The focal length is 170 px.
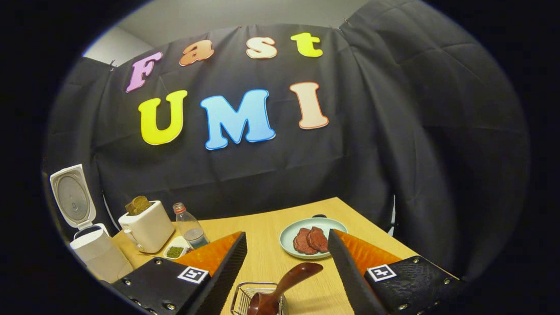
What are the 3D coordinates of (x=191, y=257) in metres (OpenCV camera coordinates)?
(-0.064, 0.079, 0.084)

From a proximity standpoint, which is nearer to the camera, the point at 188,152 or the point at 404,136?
the point at 404,136

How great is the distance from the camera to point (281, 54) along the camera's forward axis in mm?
822

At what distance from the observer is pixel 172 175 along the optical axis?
2.478ft

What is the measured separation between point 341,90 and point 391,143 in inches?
17.55

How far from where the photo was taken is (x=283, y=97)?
819 mm

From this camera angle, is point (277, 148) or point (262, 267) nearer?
point (262, 267)

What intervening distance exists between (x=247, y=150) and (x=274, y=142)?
5.46 inches

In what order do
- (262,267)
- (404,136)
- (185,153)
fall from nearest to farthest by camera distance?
(262,267), (404,136), (185,153)

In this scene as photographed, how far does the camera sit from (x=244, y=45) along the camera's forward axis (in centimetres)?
79.5

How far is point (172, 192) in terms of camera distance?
0.758 metres

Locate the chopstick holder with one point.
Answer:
[244, 307]

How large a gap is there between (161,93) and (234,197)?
2.642 feet

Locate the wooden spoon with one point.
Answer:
(281,290)

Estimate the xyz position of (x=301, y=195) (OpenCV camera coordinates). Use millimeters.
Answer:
(112, 220, 822)

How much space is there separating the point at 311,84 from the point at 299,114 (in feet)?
0.737

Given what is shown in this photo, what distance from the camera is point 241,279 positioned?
0.293m

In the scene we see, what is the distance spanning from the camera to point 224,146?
791mm

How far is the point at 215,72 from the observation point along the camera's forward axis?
77.3 cm
